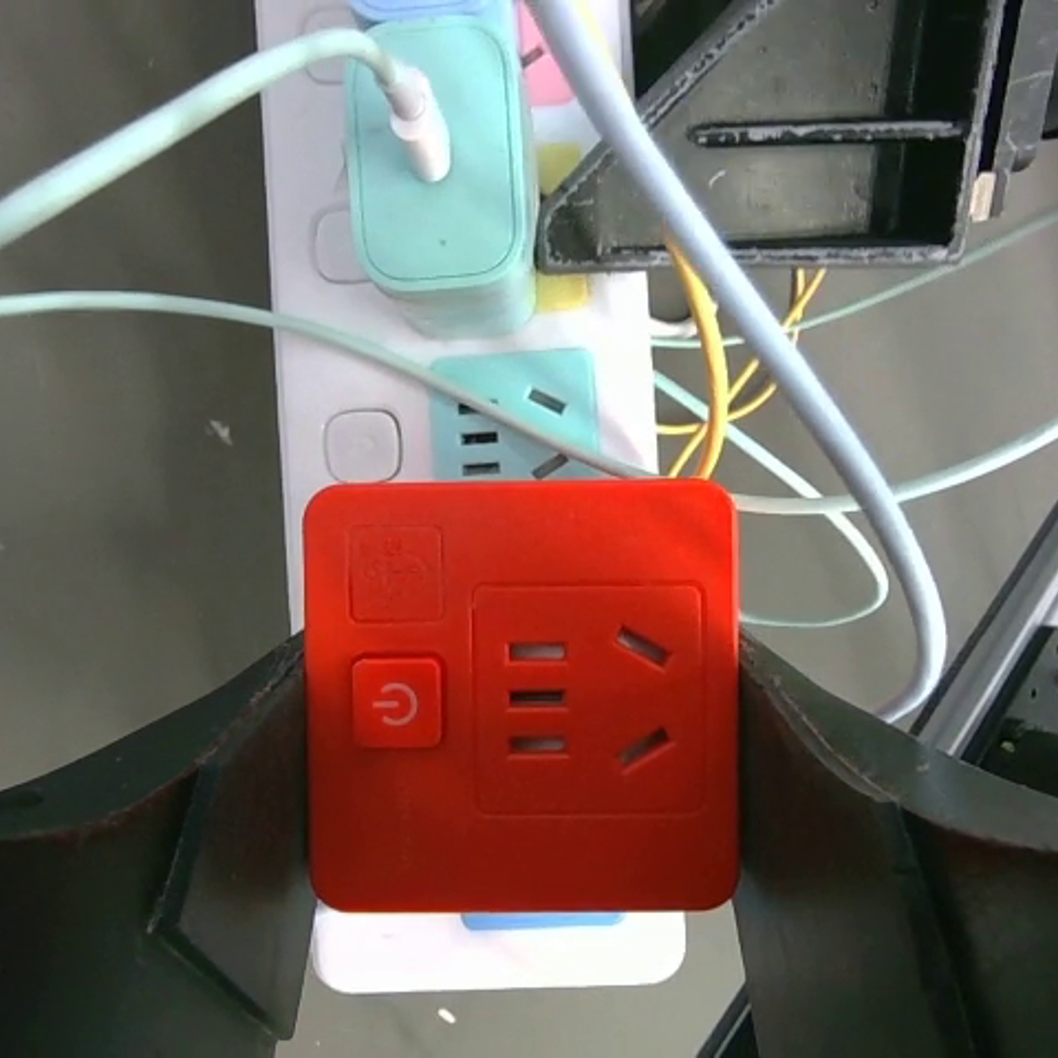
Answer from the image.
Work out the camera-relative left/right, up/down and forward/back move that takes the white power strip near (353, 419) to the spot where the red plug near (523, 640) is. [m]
0.033m right / 0.036m down / 0.056m back

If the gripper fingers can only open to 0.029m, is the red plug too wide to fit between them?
yes

